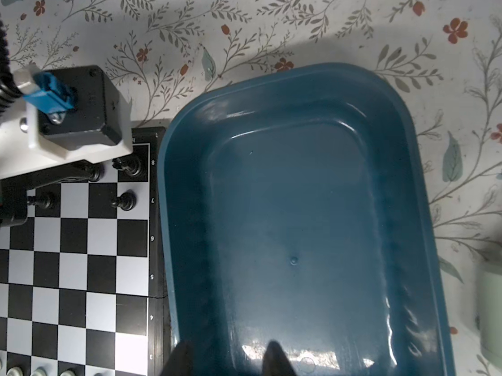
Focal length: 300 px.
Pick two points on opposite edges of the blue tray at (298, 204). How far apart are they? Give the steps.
Physical size ~ 16.4 cm
Edges: (169, 296), (436, 255)
Apparent size = sqrt((436 - 169)**2 + (296 - 255)**2) = 270 px
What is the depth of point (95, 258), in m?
0.28
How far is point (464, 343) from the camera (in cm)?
21.6
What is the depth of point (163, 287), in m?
0.27
